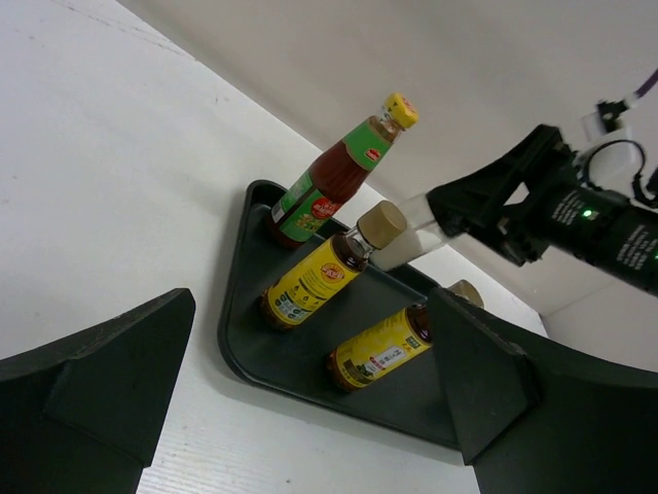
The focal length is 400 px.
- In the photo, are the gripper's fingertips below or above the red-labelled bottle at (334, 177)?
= Below
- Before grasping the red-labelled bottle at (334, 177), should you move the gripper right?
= Yes
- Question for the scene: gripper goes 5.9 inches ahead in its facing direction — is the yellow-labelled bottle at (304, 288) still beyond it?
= No
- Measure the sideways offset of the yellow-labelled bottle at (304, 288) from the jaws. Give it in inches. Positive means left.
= +0.3
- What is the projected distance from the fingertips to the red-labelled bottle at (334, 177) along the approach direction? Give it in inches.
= 8.3
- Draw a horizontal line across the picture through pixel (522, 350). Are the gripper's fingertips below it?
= No
